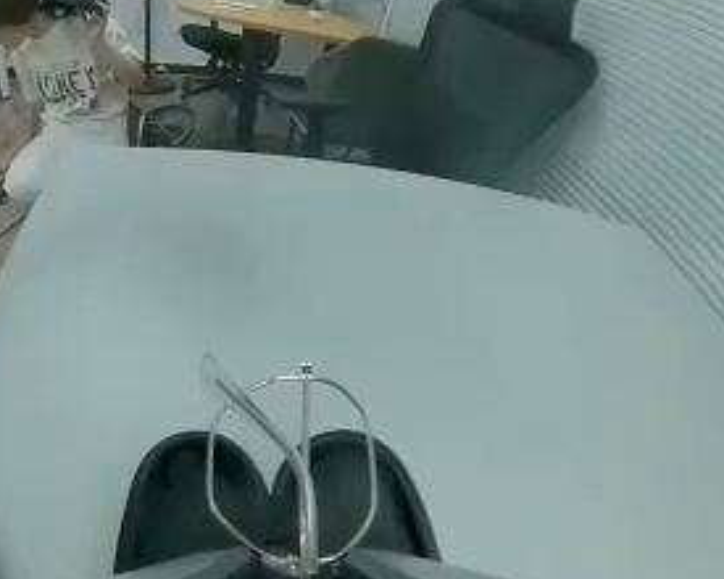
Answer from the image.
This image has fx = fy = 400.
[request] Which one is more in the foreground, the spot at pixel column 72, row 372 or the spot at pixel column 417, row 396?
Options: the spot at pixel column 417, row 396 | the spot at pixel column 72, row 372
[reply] the spot at pixel column 72, row 372
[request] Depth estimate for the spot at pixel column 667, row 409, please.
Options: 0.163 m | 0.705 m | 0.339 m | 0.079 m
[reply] 0.339 m
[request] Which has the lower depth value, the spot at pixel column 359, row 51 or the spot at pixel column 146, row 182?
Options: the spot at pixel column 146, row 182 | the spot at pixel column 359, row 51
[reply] the spot at pixel column 146, row 182
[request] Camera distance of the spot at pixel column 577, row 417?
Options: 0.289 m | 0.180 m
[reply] 0.289 m
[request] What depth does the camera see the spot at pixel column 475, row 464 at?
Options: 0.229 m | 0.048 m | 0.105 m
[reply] 0.229 m
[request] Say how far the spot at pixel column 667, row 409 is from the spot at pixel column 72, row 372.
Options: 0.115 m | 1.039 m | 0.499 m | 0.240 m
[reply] 0.499 m
